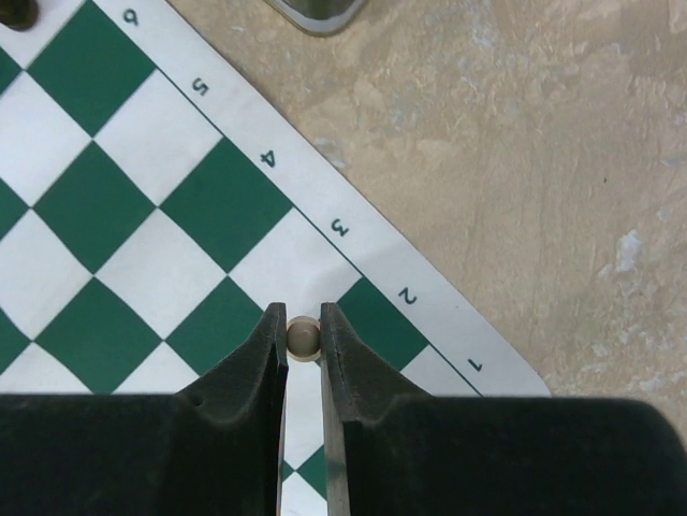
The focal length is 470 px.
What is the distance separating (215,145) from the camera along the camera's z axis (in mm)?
173

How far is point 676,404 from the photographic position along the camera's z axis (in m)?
0.188

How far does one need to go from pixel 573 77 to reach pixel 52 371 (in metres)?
0.230

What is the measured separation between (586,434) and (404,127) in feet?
0.511

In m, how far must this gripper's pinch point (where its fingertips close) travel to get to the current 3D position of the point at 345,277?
0.034

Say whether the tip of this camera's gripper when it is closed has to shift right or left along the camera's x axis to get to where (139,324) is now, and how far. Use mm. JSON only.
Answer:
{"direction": "left", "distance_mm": 67}

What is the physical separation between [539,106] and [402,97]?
0.167 ft

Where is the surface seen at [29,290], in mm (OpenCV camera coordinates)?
(-124, 13, 174)

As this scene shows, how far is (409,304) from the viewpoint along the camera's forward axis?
0.591 ft

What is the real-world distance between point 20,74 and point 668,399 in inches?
10.99

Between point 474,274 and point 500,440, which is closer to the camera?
point 500,440

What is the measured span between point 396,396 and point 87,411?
2.12 inches

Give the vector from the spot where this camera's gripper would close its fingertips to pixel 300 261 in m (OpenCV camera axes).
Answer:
(-0.004, -0.016, 0.029)

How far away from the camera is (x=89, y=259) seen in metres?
0.174

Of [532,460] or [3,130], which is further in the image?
[3,130]

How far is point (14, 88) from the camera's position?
0.169 meters

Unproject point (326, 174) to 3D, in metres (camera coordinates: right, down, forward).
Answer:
(-0.007, -0.031, 0.176)

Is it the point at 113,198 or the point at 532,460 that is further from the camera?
the point at 113,198

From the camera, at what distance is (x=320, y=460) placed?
18.3cm

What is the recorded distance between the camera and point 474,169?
0.587 ft

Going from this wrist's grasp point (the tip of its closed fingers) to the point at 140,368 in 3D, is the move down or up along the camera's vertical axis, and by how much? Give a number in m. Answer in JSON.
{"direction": "down", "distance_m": 0.026}

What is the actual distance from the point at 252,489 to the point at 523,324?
0.482 ft

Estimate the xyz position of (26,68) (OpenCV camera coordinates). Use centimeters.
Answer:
(-12.1, -7.2, 16.9)

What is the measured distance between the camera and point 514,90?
0.177 meters

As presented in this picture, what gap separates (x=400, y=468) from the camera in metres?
0.040
